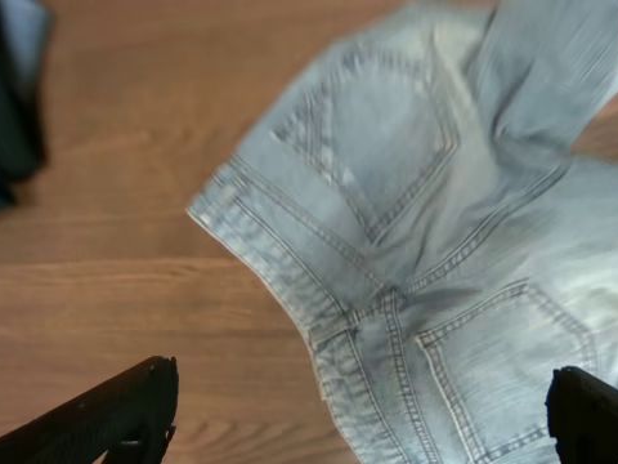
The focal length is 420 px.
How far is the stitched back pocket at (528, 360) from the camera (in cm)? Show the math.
Physical span ≈ 13.2 cm
Endpoints: (445, 400), (589, 331)
Apparent span = √((589 − 445)² + (400 − 331)²) = 160 px
Depth = focal length × physical span / apparent span = 420 × 13.2 / 160 = 34.6 cm
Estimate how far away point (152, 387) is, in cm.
8.6
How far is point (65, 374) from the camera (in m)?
0.427
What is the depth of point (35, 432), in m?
0.060
